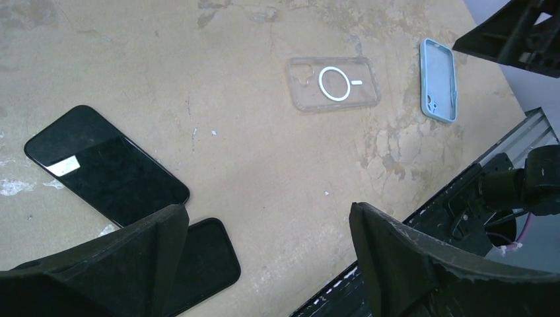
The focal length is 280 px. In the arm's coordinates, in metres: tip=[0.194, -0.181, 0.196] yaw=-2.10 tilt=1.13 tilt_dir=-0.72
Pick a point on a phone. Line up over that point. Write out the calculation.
Phone: at (80, 148)
Where the gripper would land: (216, 223)
Gap right in the picture ≈ -0.137 m
Gap up in the picture ≈ 0.069 m
Picture right, in the arm's axes = (cos(yaw), sin(yaw)) = (cos(-2.10), sin(-2.10)) = (-0.505, -0.863)
Picture up, in the arm's axes = (-sin(yaw), cos(yaw)) = (0.863, -0.505)
Move = gap right * picture right + gap up * picture up = -0.137 * (-0.505, -0.863) + 0.069 * (0.863, -0.505) = (0.129, 0.083) m
New position = tip + move = (0.194, -0.181) + (0.129, 0.083) = (0.323, -0.098) m
Length of the move = sqrt(0.129^2 + 0.083^2) = 0.153 m
Lined up already (within 0.02 m)? 0.153 >= 0.02, so no
